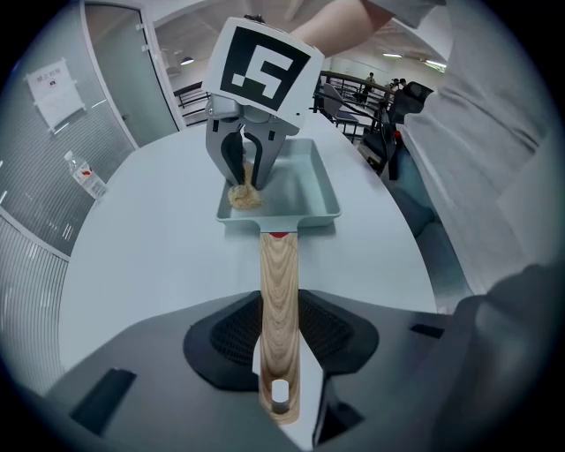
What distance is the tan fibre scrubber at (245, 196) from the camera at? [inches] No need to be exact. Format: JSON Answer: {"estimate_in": 8}
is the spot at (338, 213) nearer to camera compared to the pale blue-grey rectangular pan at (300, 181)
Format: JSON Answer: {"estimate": true}
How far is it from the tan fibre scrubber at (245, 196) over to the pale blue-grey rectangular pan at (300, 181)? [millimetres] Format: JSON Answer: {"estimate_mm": 105}
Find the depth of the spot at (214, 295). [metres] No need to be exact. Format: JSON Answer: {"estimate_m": 0.14}
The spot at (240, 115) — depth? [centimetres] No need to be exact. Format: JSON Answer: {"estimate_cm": 10}
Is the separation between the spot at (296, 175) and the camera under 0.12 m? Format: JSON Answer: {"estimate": false}
